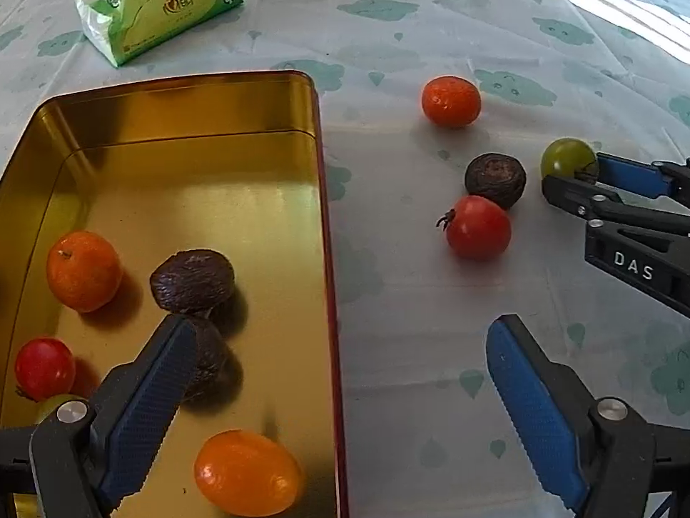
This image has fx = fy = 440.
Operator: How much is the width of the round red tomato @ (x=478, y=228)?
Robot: ~3 centimetres
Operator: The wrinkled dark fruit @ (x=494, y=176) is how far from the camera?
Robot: ~23 centimetres
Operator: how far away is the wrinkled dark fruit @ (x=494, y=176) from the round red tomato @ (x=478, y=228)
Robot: ~4 centimetres
